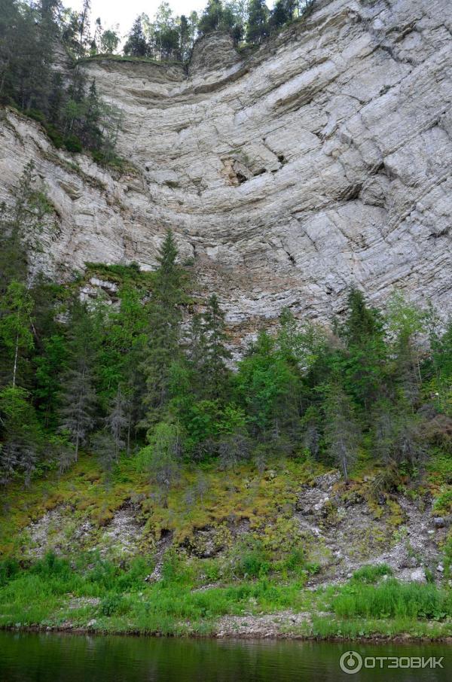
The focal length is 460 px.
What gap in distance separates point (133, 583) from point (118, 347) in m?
16.9

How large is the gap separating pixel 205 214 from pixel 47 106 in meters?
19.7

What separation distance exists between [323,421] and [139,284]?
803 inches

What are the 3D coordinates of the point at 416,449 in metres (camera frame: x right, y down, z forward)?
(8.38, 4.79, 20.16)

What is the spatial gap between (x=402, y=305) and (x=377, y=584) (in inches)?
884

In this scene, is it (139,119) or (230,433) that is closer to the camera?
(230,433)

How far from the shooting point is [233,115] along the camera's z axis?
5134 cm

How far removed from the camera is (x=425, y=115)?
124ft

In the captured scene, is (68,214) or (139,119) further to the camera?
(139,119)

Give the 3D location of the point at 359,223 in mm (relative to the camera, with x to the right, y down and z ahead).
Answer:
(11328, -9987, 38781)

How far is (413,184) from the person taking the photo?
36.2 meters

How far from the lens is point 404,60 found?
4141 cm

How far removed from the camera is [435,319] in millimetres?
31094

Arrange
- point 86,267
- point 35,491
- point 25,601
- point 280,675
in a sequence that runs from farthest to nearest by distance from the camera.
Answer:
point 86,267
point 35,491
point 25,601
point 280,675

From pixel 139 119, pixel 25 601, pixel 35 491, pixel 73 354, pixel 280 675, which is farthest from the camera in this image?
pixel 139 119

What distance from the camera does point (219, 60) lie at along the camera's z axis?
187 ft

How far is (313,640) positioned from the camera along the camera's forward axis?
12.1 metres

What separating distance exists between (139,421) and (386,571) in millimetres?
13758

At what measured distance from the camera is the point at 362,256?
37.2 m

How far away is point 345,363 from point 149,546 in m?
15.1

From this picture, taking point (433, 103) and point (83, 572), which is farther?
point (433, 103)

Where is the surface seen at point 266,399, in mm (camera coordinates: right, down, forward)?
(2290, 3318, 26016)

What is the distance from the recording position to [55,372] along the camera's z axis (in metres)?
27.2
